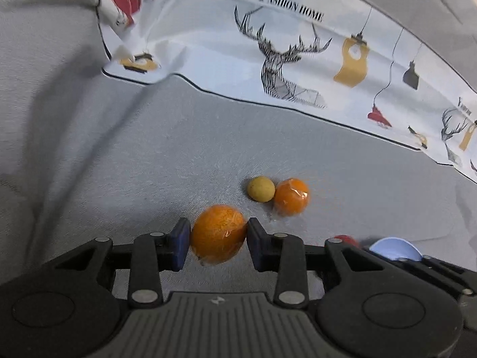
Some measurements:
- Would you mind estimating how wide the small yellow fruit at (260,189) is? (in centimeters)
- about 2.9 centimeters
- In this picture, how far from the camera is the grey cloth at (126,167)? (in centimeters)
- about 23.3 centimeters
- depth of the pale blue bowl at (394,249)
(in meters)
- about 0.257 meters
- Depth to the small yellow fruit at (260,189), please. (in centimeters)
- about 25.1 centimeters
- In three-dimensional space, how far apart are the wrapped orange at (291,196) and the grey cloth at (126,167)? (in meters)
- about 0.166 meters
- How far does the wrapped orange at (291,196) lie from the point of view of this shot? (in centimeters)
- about 24.1 centimeters
